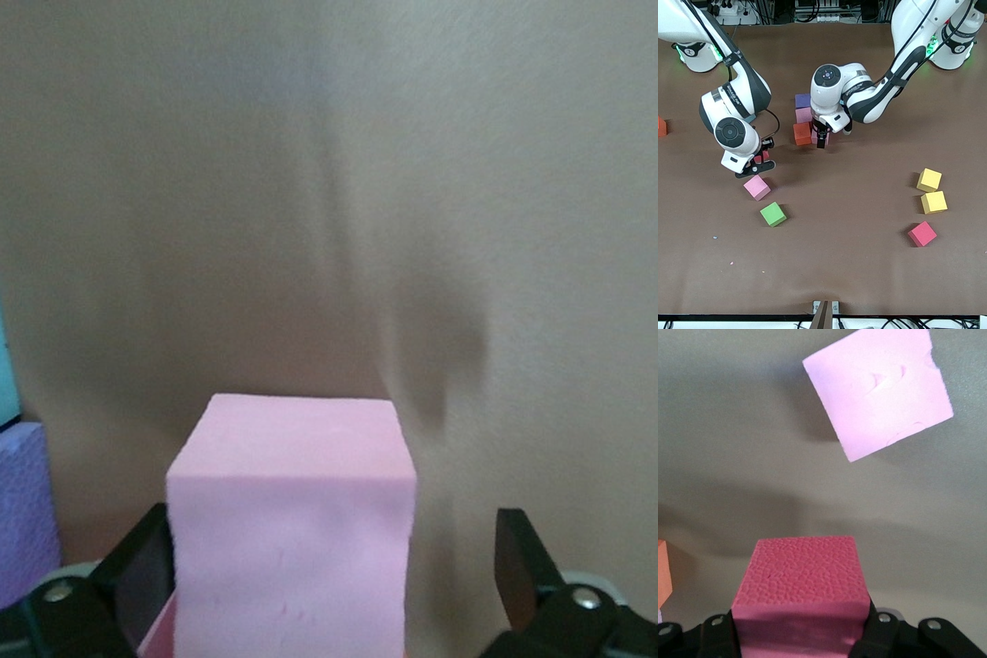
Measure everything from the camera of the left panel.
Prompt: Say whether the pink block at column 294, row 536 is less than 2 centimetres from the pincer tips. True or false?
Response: False

